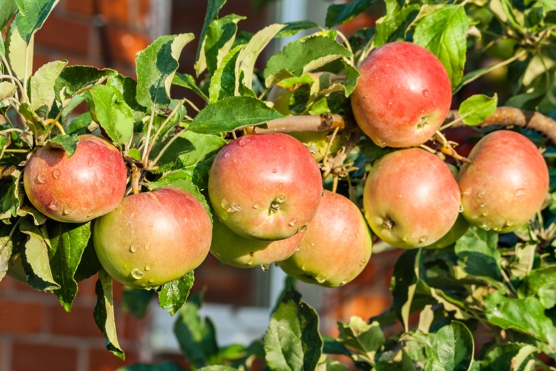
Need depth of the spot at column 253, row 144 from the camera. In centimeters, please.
59.8 cm.
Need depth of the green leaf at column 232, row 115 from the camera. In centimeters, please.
59.7 cm.
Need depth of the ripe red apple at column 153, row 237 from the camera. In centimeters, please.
57.6 cm.
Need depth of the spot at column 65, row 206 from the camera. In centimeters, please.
56.3 cm.
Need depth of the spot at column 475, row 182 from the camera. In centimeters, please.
68.6 cm.
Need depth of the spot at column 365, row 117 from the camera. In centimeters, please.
66.3 cm.
